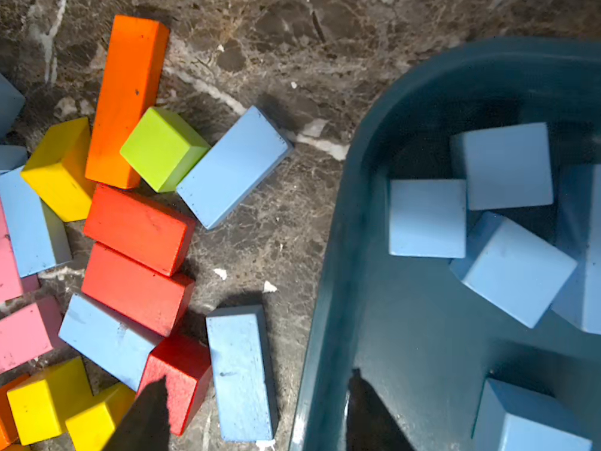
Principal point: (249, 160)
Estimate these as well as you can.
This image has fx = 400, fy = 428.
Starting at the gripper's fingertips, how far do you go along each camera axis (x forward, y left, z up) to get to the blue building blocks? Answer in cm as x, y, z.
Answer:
(6.3, -10.2, 1.5)
